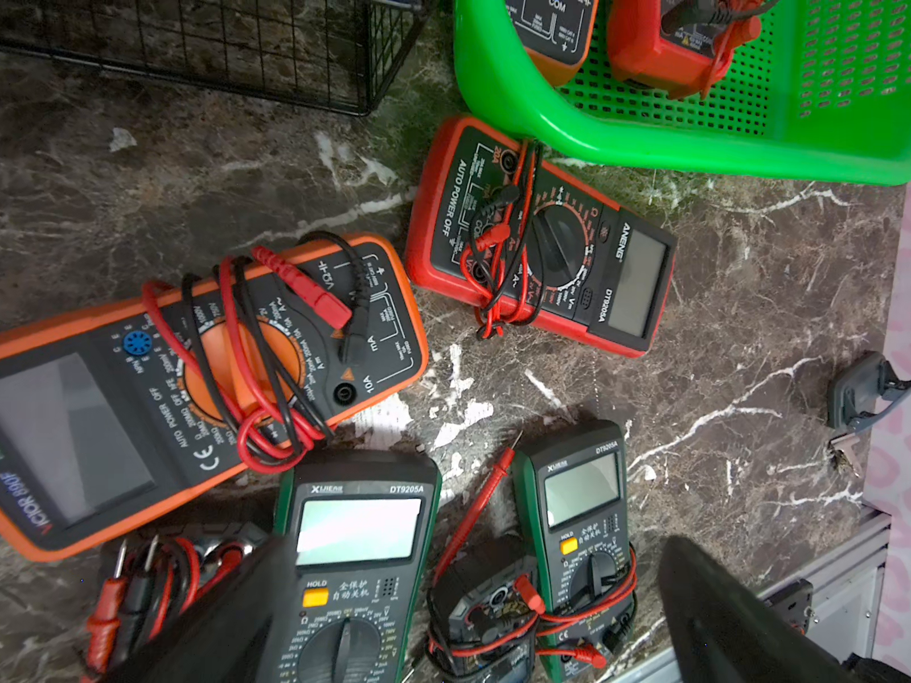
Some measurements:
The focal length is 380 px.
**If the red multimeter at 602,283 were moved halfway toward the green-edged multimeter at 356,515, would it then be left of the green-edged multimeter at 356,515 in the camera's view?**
no

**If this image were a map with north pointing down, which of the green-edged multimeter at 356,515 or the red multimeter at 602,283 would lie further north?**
the green-edged multimeter

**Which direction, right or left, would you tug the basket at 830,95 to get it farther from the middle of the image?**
right

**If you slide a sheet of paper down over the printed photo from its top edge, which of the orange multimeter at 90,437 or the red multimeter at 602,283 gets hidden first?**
the red multimeter

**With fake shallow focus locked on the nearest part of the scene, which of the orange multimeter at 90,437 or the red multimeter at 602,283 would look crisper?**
the orange multimeter

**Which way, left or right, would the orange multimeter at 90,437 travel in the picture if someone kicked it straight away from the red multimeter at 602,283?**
left

